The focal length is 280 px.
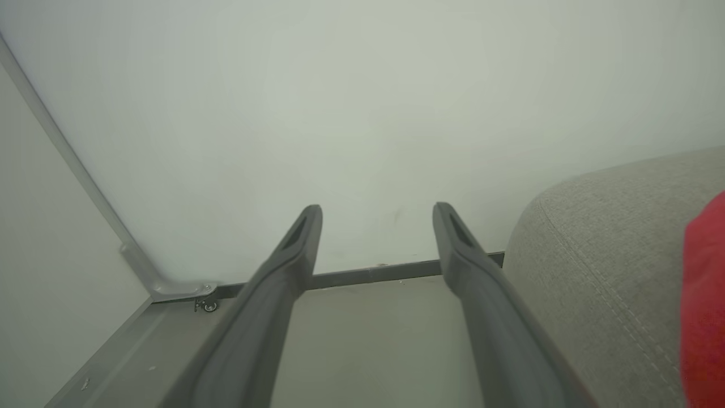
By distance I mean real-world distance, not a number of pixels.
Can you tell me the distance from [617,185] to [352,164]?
432mm

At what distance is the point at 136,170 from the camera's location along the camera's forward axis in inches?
26.06

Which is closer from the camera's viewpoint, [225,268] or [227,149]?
[227,149]

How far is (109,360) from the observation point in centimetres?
67.4

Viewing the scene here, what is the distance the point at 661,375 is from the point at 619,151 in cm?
52.5

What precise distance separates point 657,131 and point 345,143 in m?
0.570

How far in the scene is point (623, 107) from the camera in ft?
1.534

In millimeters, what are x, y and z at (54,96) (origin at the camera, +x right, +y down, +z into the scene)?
(-689, -291, 588)

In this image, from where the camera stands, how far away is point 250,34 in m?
0.484

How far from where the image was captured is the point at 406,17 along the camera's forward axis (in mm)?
443

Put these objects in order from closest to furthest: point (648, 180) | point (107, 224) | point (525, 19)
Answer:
point (648, 180) < point (525, 19) < point (107, 224)

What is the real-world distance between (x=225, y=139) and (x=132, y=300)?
0.532m

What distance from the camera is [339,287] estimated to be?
0.779 metres

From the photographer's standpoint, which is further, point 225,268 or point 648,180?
point 225,268

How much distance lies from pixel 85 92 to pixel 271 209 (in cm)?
46.4

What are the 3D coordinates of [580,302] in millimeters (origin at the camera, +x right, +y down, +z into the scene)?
(172, 60, 218)

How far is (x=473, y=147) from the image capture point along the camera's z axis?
0.540 meters

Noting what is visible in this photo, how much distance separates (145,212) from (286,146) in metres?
0.452

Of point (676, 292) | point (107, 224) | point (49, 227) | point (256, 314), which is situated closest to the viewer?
point (256, 314)

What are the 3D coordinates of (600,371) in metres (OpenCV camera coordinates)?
(0.162, 0.099, 0.185)

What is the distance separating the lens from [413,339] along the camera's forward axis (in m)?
0.591

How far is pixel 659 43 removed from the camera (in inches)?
16.13

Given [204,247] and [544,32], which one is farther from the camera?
[204,247]
